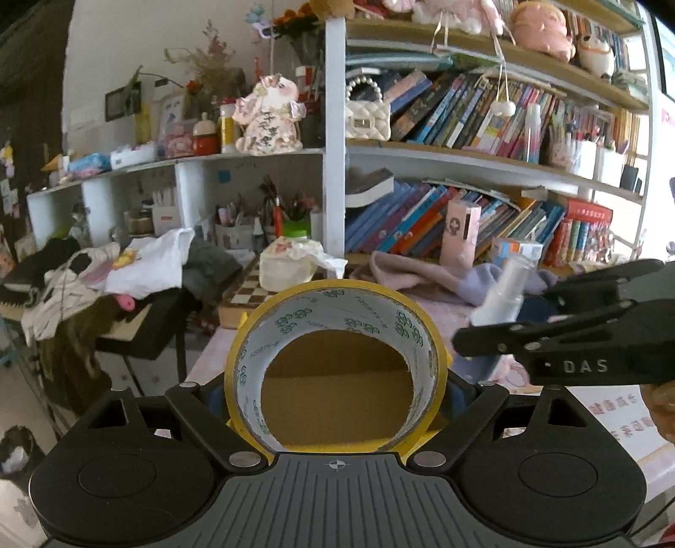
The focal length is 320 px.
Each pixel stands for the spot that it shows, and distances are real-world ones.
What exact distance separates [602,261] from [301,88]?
95.6 centimetres

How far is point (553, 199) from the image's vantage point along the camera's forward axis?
807mm

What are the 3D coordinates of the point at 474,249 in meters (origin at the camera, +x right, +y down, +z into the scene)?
(0.358, -0.109, 0.771)

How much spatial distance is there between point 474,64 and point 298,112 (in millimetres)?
417

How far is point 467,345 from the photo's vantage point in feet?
0.54

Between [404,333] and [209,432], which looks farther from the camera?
[404,333]

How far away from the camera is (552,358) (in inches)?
4.36

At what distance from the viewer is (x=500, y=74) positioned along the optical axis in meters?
0.51

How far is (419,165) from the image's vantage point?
0.85 metres

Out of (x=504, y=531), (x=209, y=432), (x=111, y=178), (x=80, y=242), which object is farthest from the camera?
(x=111, y=178)

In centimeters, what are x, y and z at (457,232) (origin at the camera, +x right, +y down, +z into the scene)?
(27.4, -13.4, 68.2)

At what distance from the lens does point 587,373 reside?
0.302ft

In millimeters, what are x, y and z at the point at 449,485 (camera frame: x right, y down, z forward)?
(21, 38, 50)

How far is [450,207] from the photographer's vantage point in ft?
2.22

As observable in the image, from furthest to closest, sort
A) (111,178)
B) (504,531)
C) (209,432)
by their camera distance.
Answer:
1. (111,178)
2. (209,432)
3. (504,531)

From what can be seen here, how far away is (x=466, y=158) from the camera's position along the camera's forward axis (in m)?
0.64

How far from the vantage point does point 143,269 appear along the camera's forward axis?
0.58 m

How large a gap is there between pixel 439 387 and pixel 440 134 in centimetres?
72.0

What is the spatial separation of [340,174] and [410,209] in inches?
8.28

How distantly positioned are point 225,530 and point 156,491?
17 mm

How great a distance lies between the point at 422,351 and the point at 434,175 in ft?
2.79

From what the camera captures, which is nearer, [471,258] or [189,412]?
[189,412]

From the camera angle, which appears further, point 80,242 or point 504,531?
point 80,242
